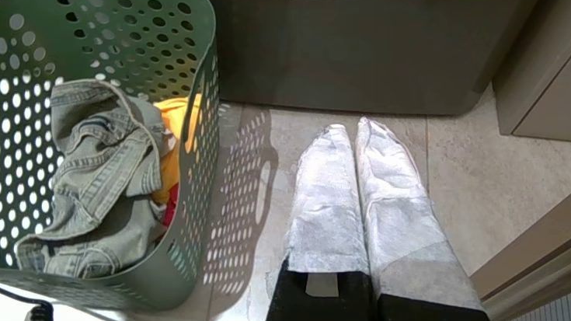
The vector from the surface at (182, 246) to the laundry basket at pixel (53, 134) has a length of 276 mm.
The picture puts the laundry basket at pixel (53, 134) at a depth of 737 mm.
Of the surface at (182, 246) and the surface at (236, 263), the more remote from the camera is the surface at (236, 263).
Of the surface at (84, 234) and the surface at (375, 102), the one nearer the lens is the surface at (84, 234).
When the surface at (333, 24) and the surface at (280, 83) are compared by camera distance, the farther is the surface at (280, 83).
